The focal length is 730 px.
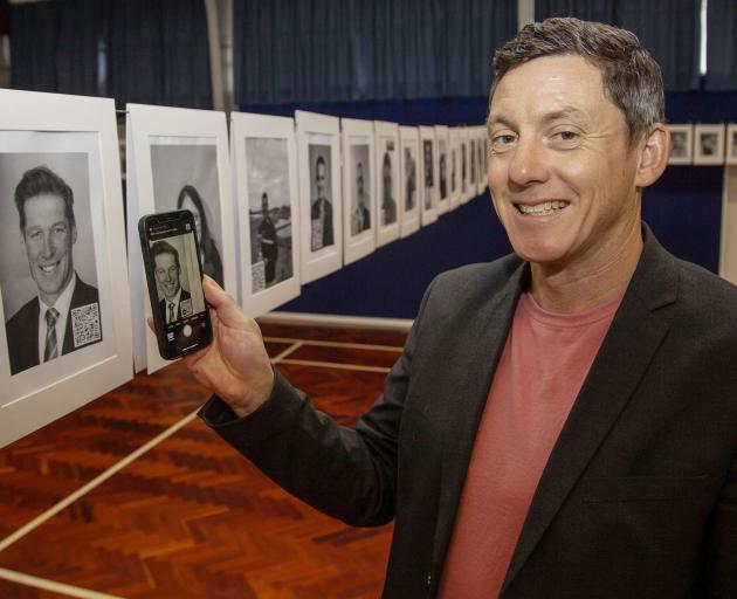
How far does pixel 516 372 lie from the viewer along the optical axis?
1.33 meters

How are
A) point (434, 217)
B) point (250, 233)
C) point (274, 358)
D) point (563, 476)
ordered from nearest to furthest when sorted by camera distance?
point (563, 476), point (250, 233), point (434, 217), point (274, 358)

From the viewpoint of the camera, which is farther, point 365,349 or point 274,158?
point 365,349

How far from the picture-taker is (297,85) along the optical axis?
8.94 meters

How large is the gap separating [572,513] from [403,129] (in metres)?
3.25

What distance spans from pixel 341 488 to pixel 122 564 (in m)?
2.73

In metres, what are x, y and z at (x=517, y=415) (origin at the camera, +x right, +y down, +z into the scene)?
(0.26, 0.21, 1.29)

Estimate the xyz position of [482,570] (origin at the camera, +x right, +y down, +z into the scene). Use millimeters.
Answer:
(201, 478, 1290)

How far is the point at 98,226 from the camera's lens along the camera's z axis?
1.46m

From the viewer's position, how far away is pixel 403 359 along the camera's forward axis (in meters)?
1.54

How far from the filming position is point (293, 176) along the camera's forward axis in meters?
2.45

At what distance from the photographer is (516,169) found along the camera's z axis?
1.19 meters

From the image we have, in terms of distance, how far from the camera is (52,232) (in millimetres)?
1353

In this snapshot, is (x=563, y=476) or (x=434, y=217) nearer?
(x=563, y=476)

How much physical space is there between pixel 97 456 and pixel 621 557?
4.69 metres

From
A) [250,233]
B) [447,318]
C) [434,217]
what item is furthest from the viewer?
[434,217]

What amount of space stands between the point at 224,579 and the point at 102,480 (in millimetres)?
1590

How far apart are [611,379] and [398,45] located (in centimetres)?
792

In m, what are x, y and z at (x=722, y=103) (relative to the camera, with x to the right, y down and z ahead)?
(3.82, -2.11, 7.88)

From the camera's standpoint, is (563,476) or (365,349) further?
(365,349)

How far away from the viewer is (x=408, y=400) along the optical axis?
1.41m

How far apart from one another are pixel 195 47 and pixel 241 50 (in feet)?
1.95

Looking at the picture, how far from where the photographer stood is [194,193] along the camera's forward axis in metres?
1.80
